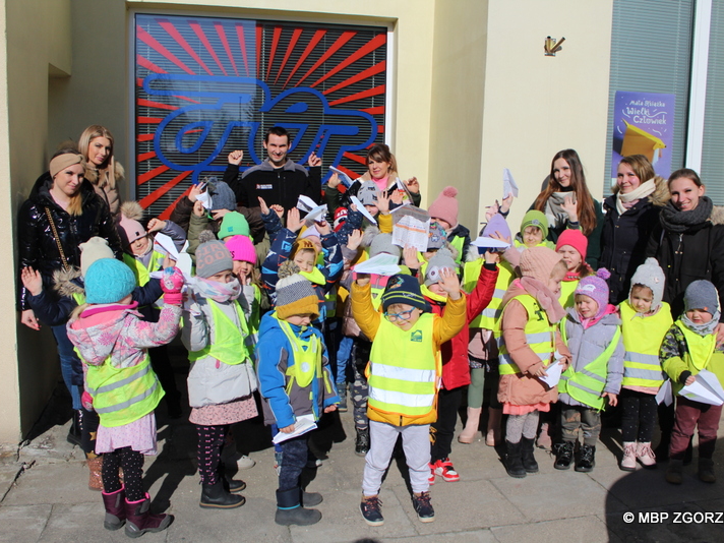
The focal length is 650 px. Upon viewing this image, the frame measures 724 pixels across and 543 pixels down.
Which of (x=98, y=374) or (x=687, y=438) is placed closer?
(x=98, y=374)

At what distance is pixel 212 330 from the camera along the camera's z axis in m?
3.62

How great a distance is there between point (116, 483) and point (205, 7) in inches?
180

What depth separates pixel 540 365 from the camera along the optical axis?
12.8 ft

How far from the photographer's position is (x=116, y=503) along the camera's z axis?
11.3ft

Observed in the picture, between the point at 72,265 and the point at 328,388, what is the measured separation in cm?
181

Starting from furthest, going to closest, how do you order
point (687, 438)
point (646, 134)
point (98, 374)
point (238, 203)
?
point (646, 134), point (238, 203), point (687, 438), point (98, 374)

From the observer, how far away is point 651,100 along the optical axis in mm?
6290

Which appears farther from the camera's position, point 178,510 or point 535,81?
point 535,81

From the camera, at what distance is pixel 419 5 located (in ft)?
21.4

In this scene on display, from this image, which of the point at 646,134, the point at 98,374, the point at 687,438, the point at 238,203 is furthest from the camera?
the point at 646,134

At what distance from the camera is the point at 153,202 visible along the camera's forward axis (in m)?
6.40

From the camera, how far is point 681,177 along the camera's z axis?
171 inches

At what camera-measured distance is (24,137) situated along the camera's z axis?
450 cm

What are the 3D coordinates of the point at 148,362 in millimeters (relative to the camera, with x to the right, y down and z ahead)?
(-1147, 490, 3499)

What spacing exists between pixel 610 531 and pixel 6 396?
3873 millimetres

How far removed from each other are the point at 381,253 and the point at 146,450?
5.63ft

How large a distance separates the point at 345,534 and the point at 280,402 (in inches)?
31.9

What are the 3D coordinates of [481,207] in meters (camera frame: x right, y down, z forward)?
(1.05, -0.56, 5.65)

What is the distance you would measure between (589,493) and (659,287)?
4.61 feet

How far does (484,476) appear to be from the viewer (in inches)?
165

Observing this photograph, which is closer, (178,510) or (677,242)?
(178,510)

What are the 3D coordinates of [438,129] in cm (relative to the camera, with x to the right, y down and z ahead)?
(77, -142, 644)
